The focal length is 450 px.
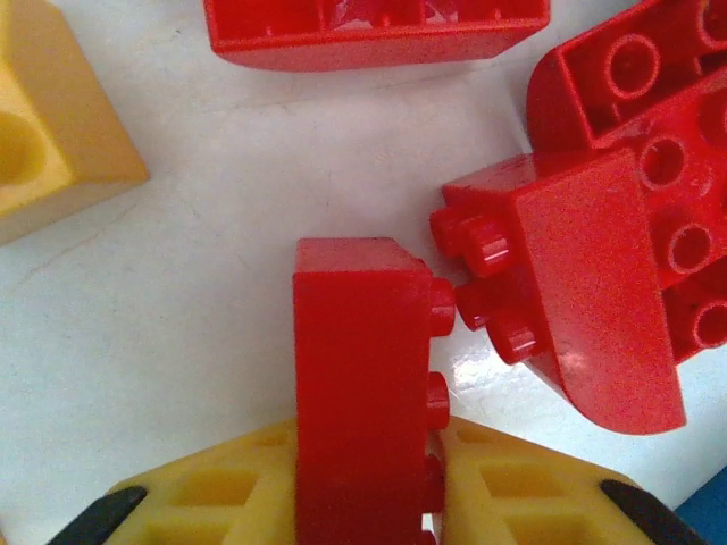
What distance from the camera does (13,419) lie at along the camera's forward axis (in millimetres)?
88

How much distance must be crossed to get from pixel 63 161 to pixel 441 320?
0.054 meters

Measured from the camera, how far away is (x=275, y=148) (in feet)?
0.275

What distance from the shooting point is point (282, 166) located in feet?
0.278

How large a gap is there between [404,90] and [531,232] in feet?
0.132

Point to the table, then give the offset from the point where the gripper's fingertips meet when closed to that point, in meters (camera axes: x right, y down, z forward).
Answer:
(205, 283), offset (-0.033, -0.033, -0.006)

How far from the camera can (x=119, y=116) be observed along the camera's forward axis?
7.9 centimetres

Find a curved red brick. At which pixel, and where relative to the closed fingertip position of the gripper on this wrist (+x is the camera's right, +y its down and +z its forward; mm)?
[579,307], offset (30, -30, -29)

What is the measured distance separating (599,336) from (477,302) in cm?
2.1

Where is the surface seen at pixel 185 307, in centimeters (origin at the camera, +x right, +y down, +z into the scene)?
(-3.5, 0.7, 8.8)

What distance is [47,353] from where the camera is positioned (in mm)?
86

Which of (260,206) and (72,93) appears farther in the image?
(260,206)

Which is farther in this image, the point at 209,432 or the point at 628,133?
the point at 209,432

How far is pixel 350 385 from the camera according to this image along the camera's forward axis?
0.063 m

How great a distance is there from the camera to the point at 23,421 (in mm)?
88

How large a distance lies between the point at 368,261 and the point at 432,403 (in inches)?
1.00

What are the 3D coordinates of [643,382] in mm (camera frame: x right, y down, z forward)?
(44, 17, 69)

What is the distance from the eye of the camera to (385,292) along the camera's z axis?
6.1 centimetres
